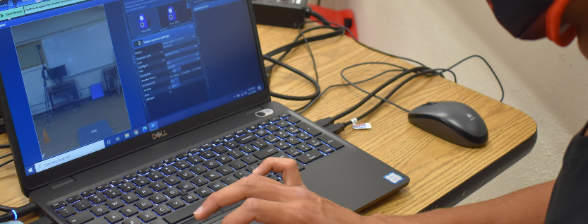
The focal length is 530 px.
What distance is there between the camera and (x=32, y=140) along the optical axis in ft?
2.30

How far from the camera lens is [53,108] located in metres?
0.71

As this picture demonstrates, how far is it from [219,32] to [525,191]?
0.53 meters

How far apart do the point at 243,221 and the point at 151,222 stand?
13cm

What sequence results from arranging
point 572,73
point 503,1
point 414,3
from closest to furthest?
1. point 503,1
2. point 572,73
3. point 414,3

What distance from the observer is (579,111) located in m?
1.25

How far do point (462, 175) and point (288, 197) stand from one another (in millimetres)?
312

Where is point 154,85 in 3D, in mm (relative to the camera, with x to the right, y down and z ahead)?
(-208, -40, 797)

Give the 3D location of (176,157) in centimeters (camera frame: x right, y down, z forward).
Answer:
(-17, 7, 79)

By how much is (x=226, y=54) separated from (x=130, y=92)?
174 millimetres

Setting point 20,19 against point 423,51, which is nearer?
point 20,19

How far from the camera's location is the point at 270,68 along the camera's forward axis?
112 centimetres

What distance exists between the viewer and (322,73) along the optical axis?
1.12 m

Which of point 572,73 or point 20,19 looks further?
point 572,73

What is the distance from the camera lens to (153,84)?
0.80m

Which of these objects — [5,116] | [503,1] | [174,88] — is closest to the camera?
[503,1]

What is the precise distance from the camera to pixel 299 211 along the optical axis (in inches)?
24.5

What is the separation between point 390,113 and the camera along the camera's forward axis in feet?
3.25

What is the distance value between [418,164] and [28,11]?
1.97 feet

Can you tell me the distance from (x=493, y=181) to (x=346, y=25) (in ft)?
2.11

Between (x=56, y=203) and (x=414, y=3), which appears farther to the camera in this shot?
(x=414, y=3)

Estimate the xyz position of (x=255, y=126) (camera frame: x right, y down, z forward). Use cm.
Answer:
(-6, 2, 87)

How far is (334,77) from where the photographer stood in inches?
43.6
